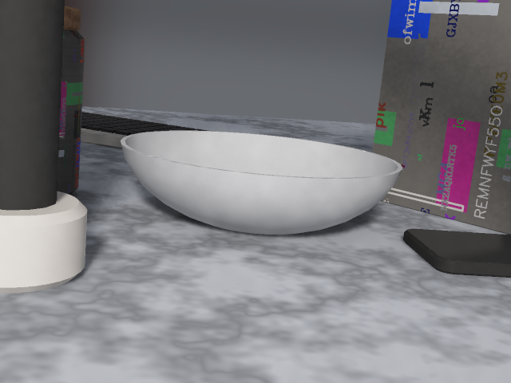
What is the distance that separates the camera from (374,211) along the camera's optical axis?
55.0 centimetres

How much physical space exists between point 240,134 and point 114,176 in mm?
113

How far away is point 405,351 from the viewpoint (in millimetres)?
287

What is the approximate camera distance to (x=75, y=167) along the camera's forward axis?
0.489m

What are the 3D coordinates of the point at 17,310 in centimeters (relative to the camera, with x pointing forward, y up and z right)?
(29.0, -4.9, -9.8)

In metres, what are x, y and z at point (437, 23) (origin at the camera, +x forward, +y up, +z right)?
(0.541, 0.129, 0.140)

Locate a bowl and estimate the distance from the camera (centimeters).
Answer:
(255,191), 39.1 centimeters

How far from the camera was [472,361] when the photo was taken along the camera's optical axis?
0.284 m

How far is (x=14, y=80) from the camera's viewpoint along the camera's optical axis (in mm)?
300

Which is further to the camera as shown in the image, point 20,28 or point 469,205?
point 469,205

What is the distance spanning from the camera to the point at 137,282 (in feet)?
1.107

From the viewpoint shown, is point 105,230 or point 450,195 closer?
point 105,230

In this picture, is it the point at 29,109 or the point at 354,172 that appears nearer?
the point at 29,109

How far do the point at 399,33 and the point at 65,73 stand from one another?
0.266 m

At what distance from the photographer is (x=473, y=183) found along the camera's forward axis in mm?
529

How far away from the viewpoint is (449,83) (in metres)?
0.537

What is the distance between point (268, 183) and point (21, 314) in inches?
6.10

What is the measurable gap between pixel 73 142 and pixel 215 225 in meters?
0.120
